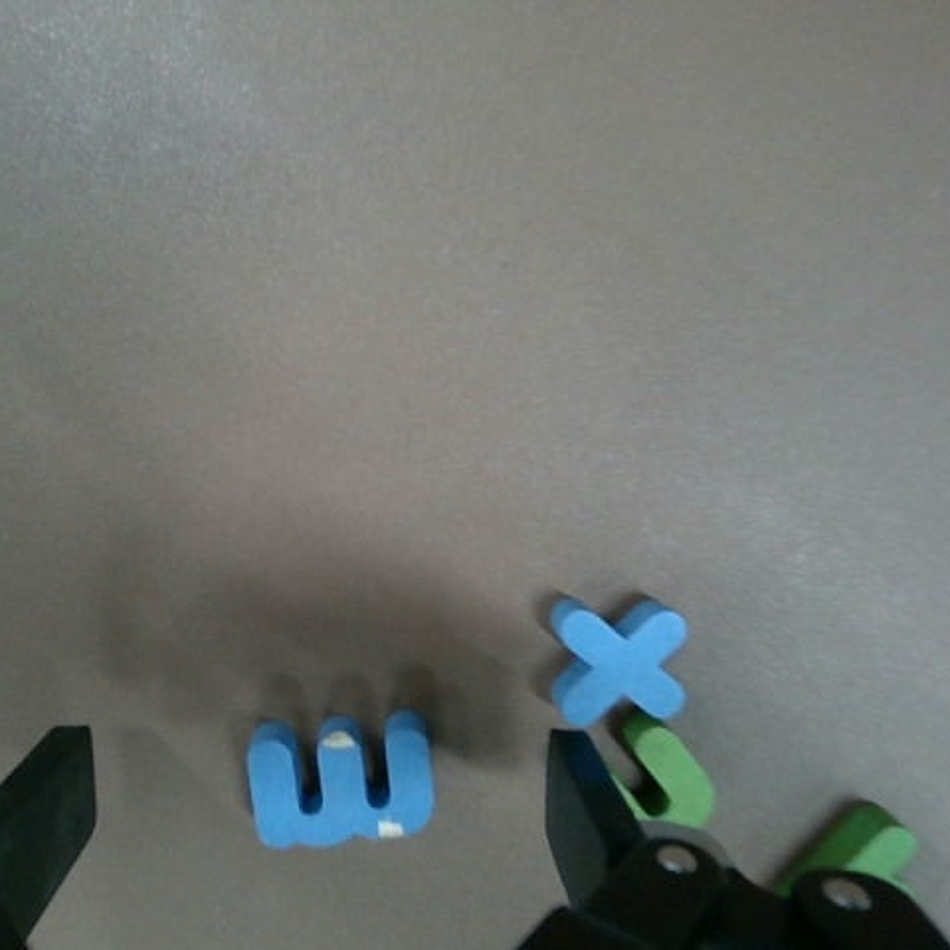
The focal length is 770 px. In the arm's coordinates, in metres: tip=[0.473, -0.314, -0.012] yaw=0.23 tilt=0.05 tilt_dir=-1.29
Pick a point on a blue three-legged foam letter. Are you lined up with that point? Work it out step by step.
Blue three-legged foam letter: at (339, 784)
Going straight down, the gripper lands at: (320, 773)
Error right in the picture ≈ 0.005 m
Error up in the picture ≈ 0.004 m
Picture right, in the arm's axes = (cos(yaw), sin(yaw)) = (cos(0.23), sin(0.23)) = (0.974, 0.228)
Picture up, in the arm's axes = (-sin(yaw), cos(yaw)) = (-0.228, 0.974)
Move = error right * picture right + error up * picture up = 0.005 * (0.974, 0.228) + 0.004 * (-0.228, 0.974) = (0.004, 0.005) m
New position = tip + move = (0.473, -0.314) + (0.004, 0.005) = (0.477, -0.309) m
Distance to move = sqrt(0.004^2 + 0.005^2) = 0.006 m
Lined up (within 0.02 m)? 0.006 < 0.02, so yes
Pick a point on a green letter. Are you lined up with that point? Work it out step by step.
Green letter: at (664, 776)
Going straight down, the gripper lands at: (320, 773)
Error right in the picture ≈ 0.070 m
Error up in the picture ≈ 0.004 m
Picture right, in the arm's axes = (cos(yaw), sin(yaw)) = (cos(0.23), sin(0.23)) = (0.974, 0.228)
Picture up, in the arm's axes = (-sin(yaw), cos(yaw)) = (-0.228, 0.974)
Move = error right * picture right + error up * picture up = 0.070 * (0.974, 0.228) + 0.004 * (-0.228, 0.974) = (0.067, 0.020) m
New position = tip + move = (0.473, -0.314) + (0.067, 0.020) = (0.540, -0.294) m
Distance to move = sqrt(0.067^2 + 0.020^2) = 0.070 m
Lined up (within 0.02 m)? 0.070 >= 0.02, so no
